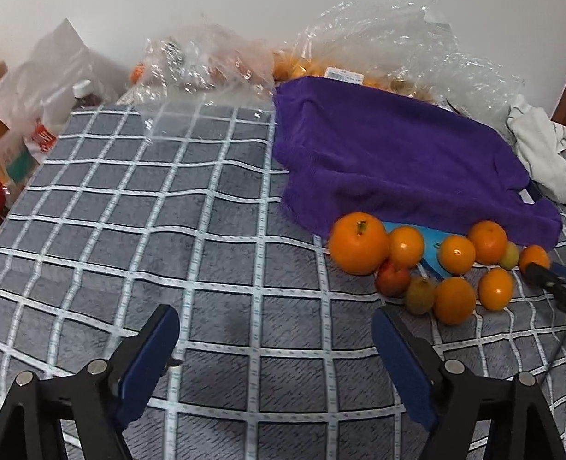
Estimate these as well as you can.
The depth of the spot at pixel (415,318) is 17.3 cm.
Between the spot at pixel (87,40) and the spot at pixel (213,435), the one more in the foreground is the spot at pixel (213,435).
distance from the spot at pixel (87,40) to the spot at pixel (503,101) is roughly 83.7 cm
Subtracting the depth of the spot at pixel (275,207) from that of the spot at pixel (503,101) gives 17.5 cm.
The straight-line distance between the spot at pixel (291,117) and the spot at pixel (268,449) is 27.6 cm.
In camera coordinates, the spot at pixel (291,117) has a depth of 27.1 cm.
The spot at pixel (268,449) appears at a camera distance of 11.3 cm.
